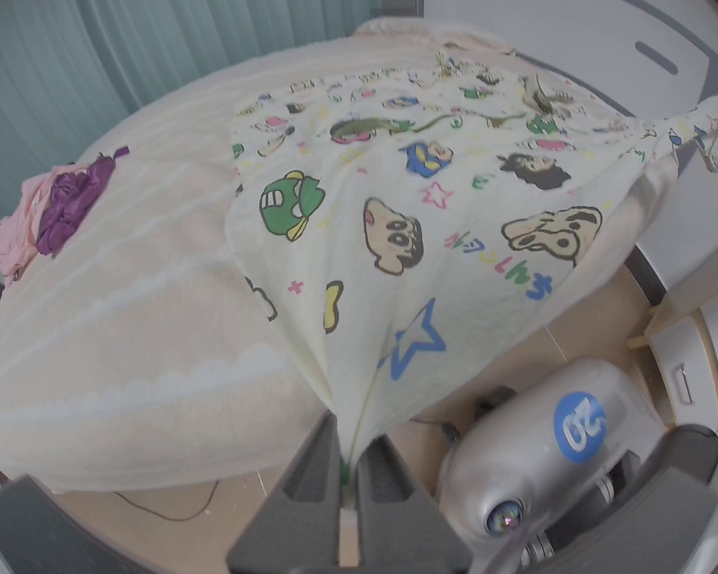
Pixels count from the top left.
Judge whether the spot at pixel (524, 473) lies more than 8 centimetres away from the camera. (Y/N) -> Y
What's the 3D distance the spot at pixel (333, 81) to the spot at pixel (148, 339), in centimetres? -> 42.3
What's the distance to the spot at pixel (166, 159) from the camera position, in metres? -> 0.237
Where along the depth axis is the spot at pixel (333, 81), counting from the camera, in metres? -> 0.301
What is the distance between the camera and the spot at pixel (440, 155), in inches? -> 6.4
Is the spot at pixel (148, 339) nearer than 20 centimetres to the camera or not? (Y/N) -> Y
